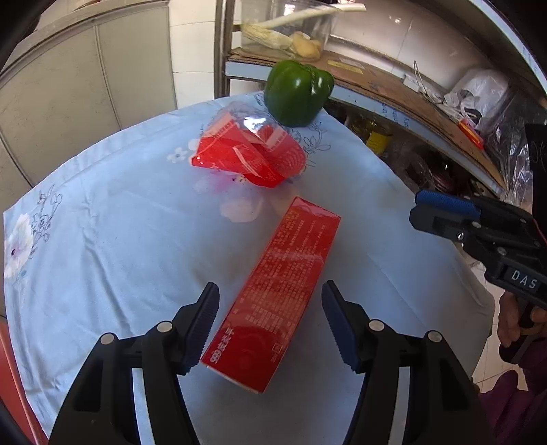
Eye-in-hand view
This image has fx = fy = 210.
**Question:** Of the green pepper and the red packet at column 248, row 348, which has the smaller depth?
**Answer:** The red packet.

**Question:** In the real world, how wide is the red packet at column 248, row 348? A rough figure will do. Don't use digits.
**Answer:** Four centimetres.

